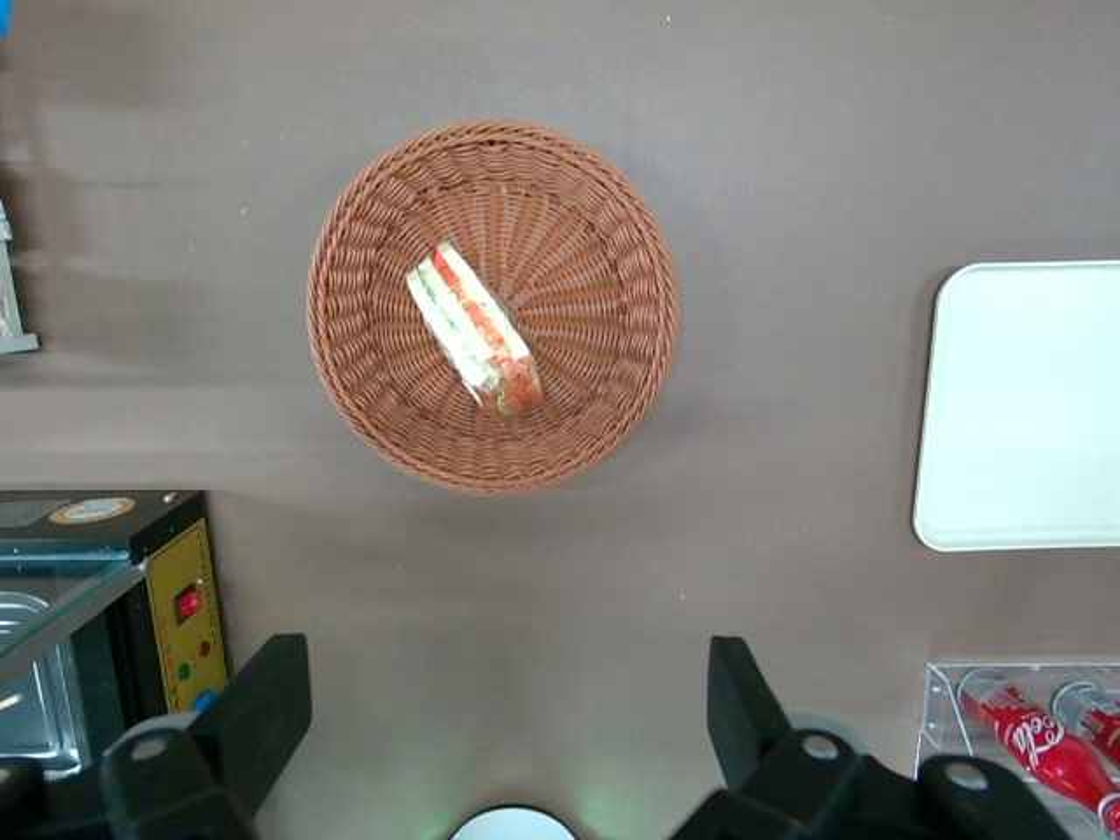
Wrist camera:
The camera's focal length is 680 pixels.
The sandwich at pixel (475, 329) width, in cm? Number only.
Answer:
5.0
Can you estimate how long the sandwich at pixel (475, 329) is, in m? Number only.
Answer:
0.140
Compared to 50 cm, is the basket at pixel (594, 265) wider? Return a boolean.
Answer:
false
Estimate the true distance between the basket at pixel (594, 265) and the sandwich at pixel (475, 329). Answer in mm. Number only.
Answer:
138
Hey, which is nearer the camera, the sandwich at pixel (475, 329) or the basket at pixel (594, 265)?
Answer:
sandwich
